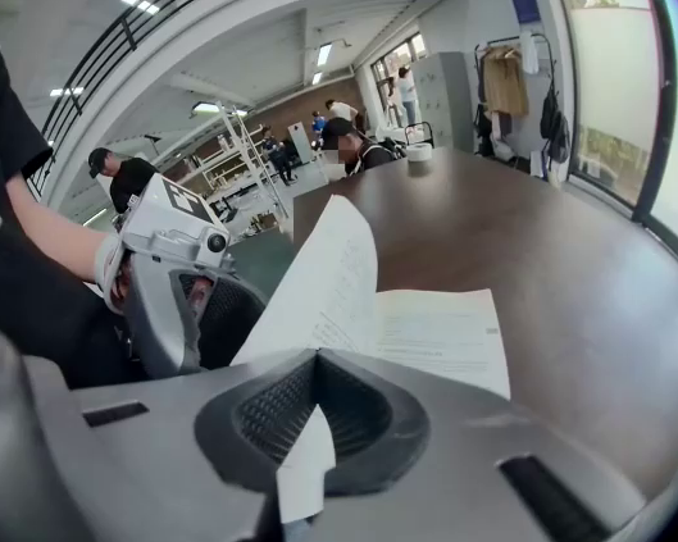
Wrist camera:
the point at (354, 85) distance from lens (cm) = 445.7
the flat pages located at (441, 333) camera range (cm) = 22.7
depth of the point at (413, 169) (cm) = 70.0
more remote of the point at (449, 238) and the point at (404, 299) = point at (449, 238)
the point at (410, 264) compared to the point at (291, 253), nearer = point at (410, 264)
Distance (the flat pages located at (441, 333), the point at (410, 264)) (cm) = 16.9
